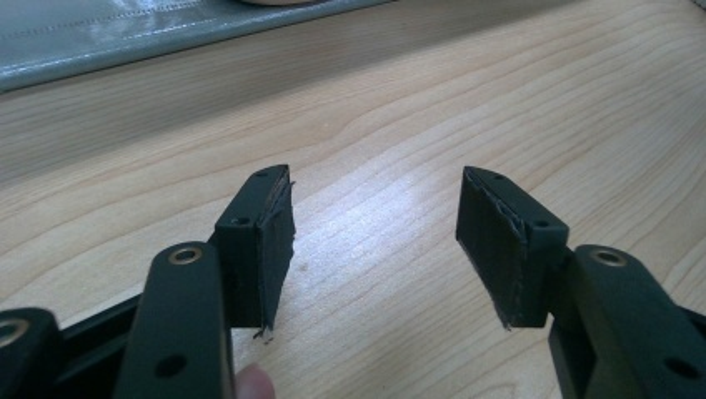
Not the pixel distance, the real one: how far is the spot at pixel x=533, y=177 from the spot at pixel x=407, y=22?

Going straight from the spot at pixel x=533, y=177 to the spot at pixel x=407, y=22 covers 120mm.

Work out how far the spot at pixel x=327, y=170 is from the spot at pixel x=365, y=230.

The segment joining the spot at pixel x=327, y=170 and the spot at pixel x=365, y=230 has a length of 32mm.

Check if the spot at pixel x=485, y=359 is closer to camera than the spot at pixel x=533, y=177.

Yes.

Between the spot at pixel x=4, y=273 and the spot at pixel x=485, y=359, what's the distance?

The distance of the spot at pixel x=4, y=273 from the spot at pixel x=485, y=359 is about 165mm.

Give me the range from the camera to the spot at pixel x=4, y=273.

In this image, the depth of the spot at pixel x=4, y=273 is roughly 115mm.

